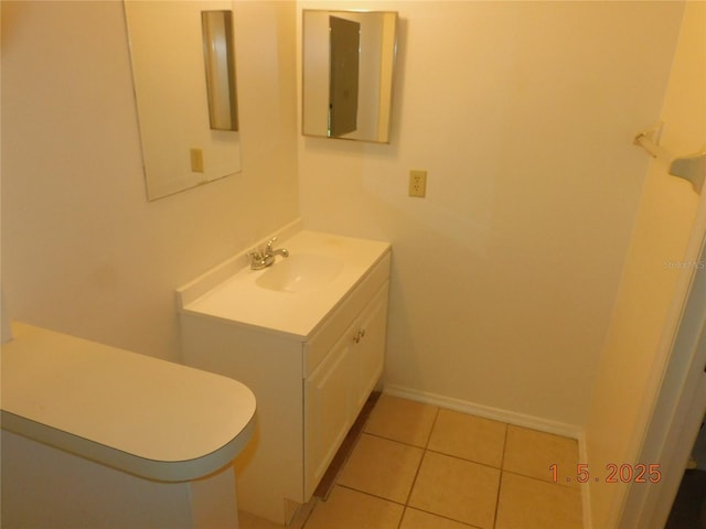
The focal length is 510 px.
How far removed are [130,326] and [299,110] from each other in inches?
47.3

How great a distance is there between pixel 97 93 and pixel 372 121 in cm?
114

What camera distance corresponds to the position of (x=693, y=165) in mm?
1225

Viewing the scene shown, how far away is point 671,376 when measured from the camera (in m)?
1.32

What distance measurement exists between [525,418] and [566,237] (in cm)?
90

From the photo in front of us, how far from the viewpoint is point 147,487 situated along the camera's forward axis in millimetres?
927

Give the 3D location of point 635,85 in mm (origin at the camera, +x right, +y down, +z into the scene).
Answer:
(994, -630, 1793)

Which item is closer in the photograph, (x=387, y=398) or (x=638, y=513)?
(x=638, y=513)

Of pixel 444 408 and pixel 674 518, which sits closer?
pixel 674 518

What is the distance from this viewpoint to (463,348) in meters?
2.38

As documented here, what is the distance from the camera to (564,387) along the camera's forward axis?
7.54 feet

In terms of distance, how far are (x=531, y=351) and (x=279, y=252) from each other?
1197mm

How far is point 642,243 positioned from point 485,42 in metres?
0.93

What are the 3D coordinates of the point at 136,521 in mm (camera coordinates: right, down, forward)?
(-410, 487, 965)

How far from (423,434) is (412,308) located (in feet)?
1.90

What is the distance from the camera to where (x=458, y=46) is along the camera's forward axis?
1.94m

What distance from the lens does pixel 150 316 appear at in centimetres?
155

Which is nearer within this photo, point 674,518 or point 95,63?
point 95,63

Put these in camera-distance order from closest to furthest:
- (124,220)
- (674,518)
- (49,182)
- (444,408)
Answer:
1. (49,182)
2. (124,220)
3. (674,518)
4. (444,408)

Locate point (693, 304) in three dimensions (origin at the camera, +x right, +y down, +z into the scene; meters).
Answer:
(0.83, 0.10, 1.24)

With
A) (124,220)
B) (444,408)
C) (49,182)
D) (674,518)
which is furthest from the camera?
(444,408)

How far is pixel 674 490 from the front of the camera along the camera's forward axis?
57.2 inches

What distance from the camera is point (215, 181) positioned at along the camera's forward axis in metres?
1.75
